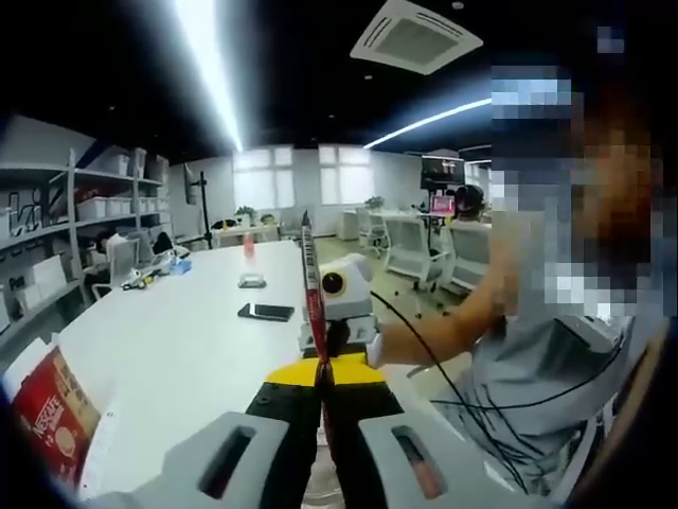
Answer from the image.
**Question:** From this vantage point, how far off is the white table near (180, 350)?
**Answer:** 42.6 centimetres

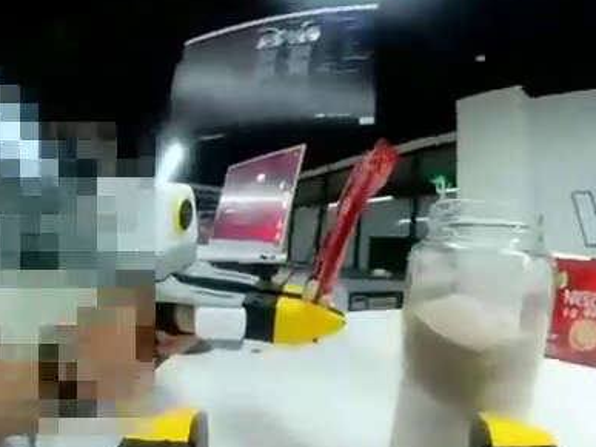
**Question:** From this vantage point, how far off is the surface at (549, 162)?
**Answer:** 213.6 centimetres

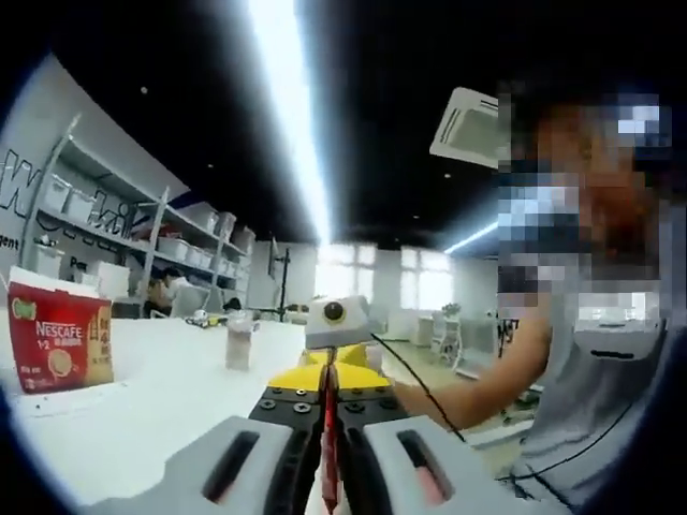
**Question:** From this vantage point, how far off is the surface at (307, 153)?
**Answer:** 233.5 centimetres

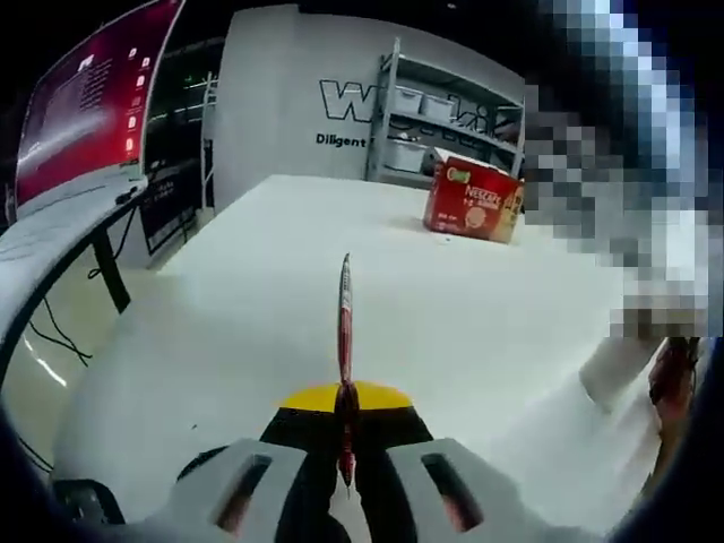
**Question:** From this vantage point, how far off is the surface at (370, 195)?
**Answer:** 73.7 centimetres

